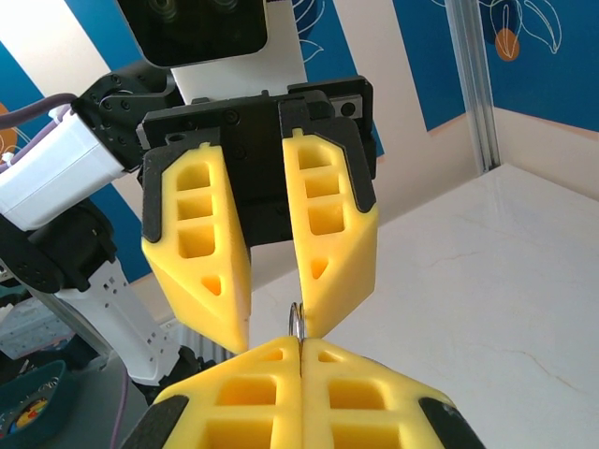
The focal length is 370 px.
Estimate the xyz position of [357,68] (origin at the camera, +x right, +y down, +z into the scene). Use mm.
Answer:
(118, -310, 728)

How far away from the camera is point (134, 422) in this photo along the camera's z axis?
2.194 feet

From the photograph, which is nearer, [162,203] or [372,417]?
[372,417]

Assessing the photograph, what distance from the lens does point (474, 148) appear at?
86.5cm

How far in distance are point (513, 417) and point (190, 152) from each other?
19.25 inches

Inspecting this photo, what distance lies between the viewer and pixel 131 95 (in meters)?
0.225

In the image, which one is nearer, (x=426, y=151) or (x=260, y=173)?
(x=260, y=173)

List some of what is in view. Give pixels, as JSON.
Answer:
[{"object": "small silvery ring", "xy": [297, 323]}]

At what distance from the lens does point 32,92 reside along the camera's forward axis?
0.624 m

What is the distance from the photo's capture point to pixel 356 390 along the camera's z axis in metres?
0.072

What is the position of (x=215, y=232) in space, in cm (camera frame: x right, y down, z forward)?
(-2.4, 0.2, 10.7)

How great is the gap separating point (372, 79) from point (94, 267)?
0.608 metres

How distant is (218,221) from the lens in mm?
109

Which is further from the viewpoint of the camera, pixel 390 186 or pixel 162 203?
pixel 390 186

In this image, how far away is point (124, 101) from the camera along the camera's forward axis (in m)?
0.227

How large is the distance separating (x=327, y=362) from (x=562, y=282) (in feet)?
1.984

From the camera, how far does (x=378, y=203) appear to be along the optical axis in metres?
0.879

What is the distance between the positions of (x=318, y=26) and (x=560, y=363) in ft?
2.145
